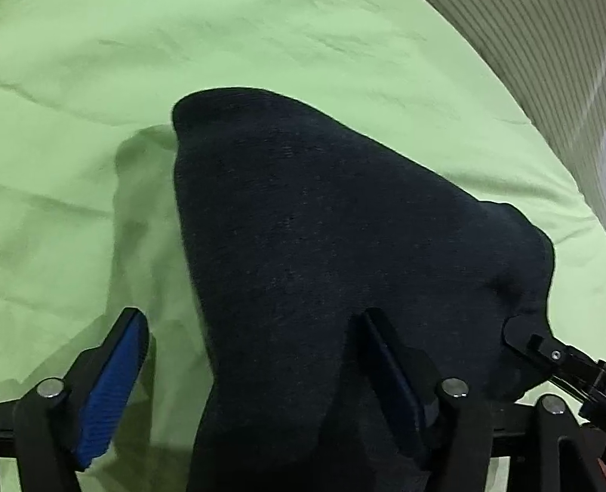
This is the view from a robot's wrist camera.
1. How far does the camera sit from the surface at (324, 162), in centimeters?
about 12 cm
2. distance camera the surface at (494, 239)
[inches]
about 7 in
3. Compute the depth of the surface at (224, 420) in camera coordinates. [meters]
about 0.09 m
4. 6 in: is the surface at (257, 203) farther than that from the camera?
no
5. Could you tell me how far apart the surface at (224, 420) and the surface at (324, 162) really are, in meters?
about 0.08 m
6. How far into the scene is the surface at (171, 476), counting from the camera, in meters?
about 0.12 m
